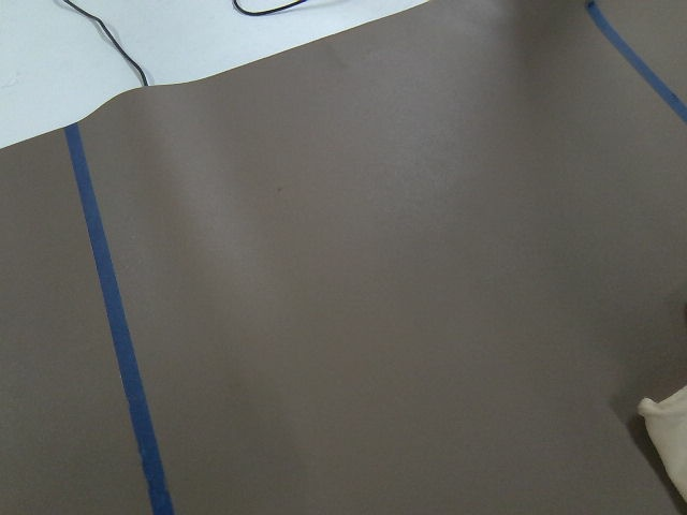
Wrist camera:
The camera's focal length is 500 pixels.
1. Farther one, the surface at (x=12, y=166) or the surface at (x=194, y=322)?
surface at (x=12, y=166)
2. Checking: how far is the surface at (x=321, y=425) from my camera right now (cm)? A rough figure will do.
27
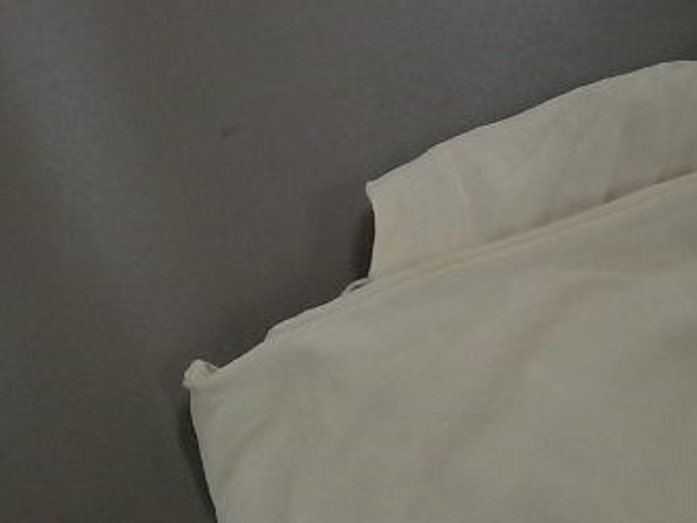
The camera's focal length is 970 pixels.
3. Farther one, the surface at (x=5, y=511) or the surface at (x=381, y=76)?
surface at (x=381, y=76)
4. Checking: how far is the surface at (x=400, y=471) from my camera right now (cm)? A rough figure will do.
27
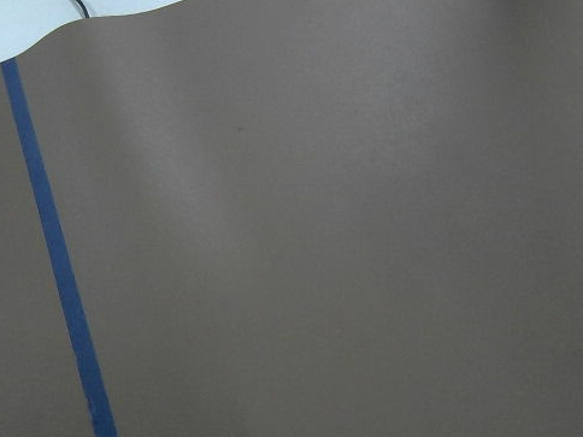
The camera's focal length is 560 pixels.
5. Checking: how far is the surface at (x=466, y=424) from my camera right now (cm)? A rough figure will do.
26
